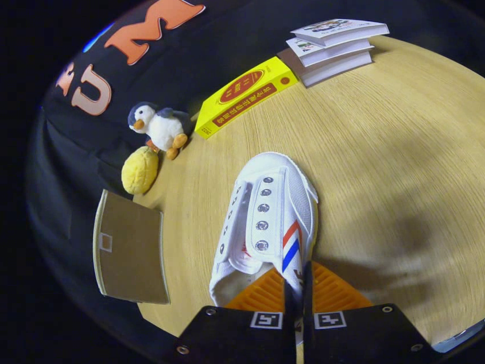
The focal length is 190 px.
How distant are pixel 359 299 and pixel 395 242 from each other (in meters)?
0.083

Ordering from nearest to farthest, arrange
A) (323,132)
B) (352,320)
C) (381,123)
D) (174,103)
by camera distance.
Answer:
(352,320), (381,123), (323,132), (174,103)

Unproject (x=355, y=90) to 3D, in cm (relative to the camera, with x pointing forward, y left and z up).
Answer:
(22.2, -16.3, 16.9)

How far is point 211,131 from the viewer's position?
0.436 m

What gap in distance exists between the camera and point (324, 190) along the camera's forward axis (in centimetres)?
18.8

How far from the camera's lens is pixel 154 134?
0.502 meters

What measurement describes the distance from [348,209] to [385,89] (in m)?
0.222

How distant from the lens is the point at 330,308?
71 mm

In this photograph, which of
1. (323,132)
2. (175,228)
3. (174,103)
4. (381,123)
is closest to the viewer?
(381,123)

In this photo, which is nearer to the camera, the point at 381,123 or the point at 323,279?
the point at 323,279

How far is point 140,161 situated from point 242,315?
0.598 meters

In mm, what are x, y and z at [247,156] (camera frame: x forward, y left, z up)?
(309, -7, 48)

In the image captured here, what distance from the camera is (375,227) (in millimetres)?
134

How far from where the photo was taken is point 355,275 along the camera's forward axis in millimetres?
125

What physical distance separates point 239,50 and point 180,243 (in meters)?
0.643

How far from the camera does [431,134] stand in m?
0.121

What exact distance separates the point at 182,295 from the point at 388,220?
36.2 cm

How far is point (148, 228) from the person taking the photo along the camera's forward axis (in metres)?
0.382

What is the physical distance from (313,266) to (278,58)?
20.68 inches

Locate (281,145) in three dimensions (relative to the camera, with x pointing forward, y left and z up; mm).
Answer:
(269, -56, 63)

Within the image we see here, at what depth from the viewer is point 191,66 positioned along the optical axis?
0.537 m

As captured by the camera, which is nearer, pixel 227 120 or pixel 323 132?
pixel 323 132

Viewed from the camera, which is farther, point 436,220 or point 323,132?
point 323,132
